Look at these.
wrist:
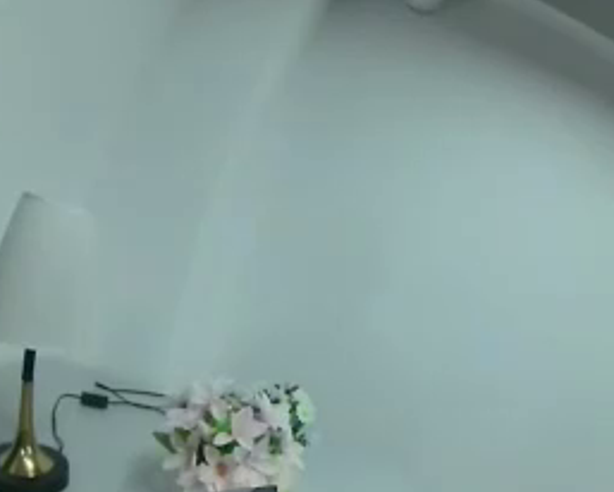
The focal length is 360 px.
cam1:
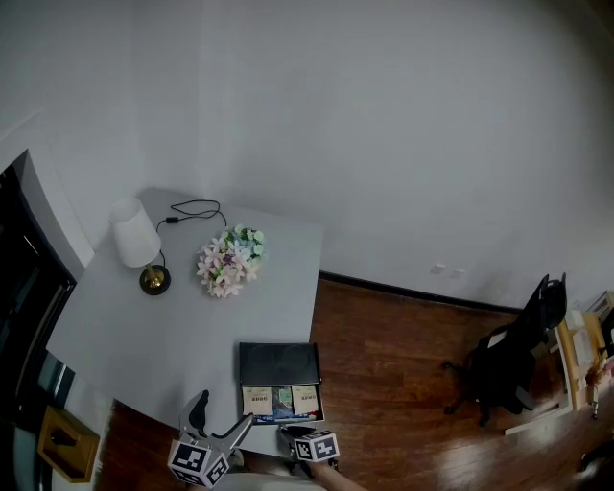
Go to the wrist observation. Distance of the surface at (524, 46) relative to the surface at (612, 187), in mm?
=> 698
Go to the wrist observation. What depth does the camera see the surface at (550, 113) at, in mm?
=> 1163
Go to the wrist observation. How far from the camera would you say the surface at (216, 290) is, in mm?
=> 1158
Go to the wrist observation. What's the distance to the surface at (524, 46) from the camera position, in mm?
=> 1216
